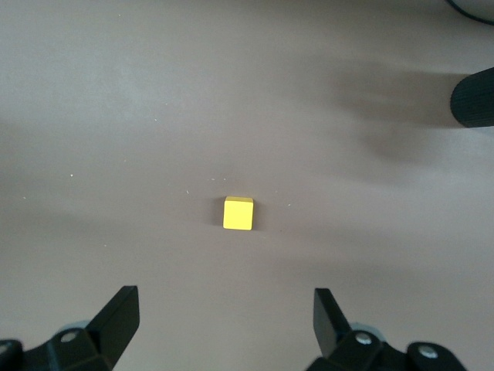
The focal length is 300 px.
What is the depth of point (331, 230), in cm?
57.4
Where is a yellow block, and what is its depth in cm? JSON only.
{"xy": [239, 208], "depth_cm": 51.3}
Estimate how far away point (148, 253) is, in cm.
58.1
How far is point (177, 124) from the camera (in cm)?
54.7
